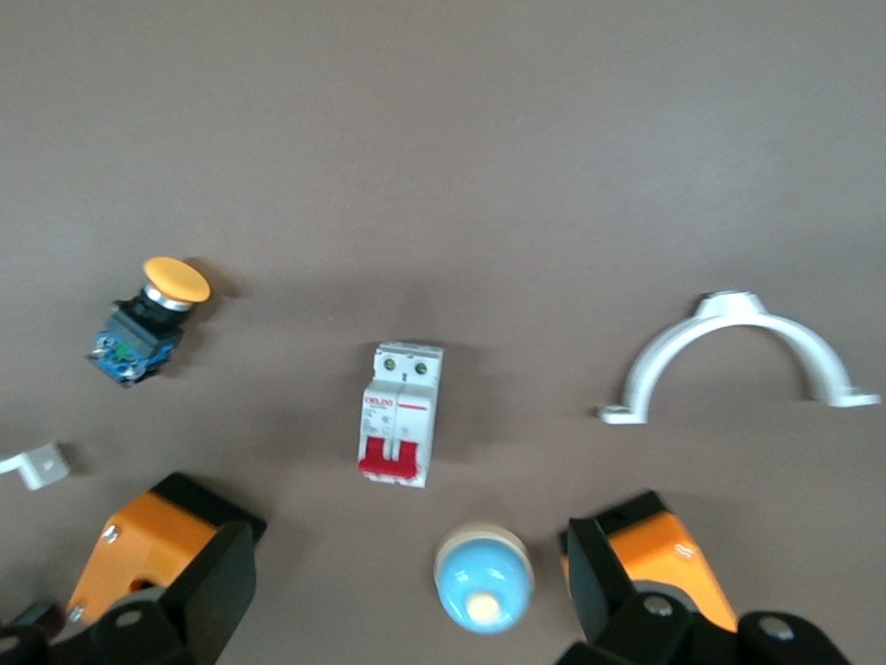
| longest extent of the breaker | 7.8 centimeters. |
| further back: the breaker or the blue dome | The blue dome. |
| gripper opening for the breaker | 3.9 centimeters. |
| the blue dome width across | 6.3 centimeters. |
